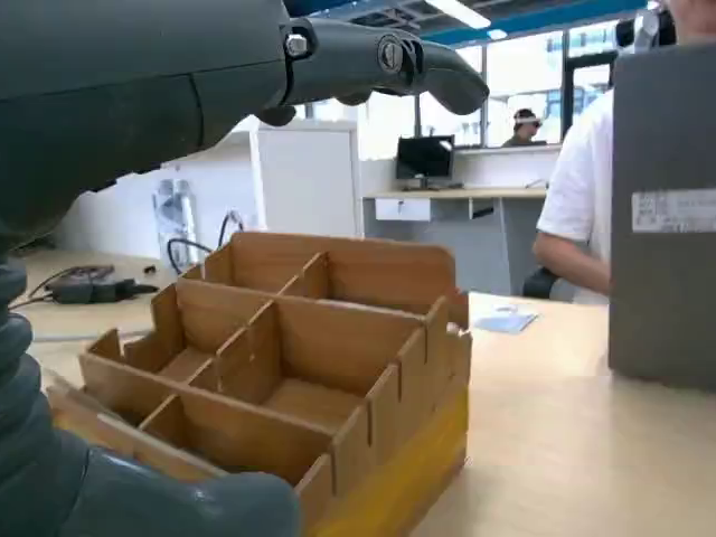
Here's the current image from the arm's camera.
For this image, determine the depth of the spot at 713,238.
Answer: 31.4cm
For this image, determine the depth of the spot at 653,165.
Answer: 31.8cm
For this image, determine the depth of the spot at 707,148.
Answer: 29.8cm
For this image, determine the depth of the spot at 675,122.
Answer: 30.2cm
For this image, determine the depth of the spot at 666,131.
Answer: 30.7cm
For this image, determine the depth of the spot at 631,279.
Answer: 35.4cm
